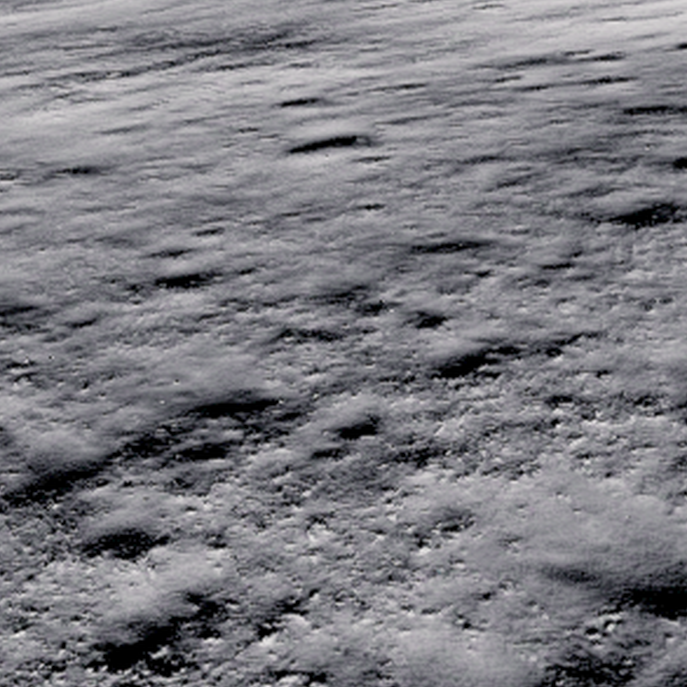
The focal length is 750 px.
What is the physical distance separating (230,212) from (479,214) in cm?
368

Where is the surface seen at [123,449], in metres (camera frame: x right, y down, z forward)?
(-2.02, 0.98, 6.63)

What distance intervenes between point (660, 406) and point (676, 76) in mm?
11089

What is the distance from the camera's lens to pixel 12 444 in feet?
22.4

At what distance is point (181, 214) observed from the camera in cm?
1191

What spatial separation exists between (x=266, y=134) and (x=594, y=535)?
11.6 m

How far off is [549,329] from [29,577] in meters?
5.47

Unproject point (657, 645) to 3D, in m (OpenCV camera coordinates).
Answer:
(1.89, 1.85, 4.46)

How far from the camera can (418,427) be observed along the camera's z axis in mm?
6595

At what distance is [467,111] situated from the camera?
15.1 metres

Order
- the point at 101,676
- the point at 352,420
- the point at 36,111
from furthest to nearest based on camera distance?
the point at 36,111 > the point at 352,420 > the point at 101,676

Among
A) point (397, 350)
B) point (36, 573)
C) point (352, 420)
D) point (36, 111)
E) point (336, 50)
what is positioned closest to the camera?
point (36, 573)

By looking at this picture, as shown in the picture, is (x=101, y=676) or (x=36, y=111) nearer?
(x=101, y=676)

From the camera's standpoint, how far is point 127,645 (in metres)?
4.65

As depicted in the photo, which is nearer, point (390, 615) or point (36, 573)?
point (390, 615)

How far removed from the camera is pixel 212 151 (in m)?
14.6

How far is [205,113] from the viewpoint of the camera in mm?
16935

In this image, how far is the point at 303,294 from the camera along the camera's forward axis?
358 inches

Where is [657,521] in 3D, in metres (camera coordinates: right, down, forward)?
(2.21, 1.30, 5.41)

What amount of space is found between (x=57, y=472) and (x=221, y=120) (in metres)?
11.4

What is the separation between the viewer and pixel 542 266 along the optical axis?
9.19 m

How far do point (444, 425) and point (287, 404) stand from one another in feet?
4.89

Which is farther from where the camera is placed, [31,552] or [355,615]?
[31,552]
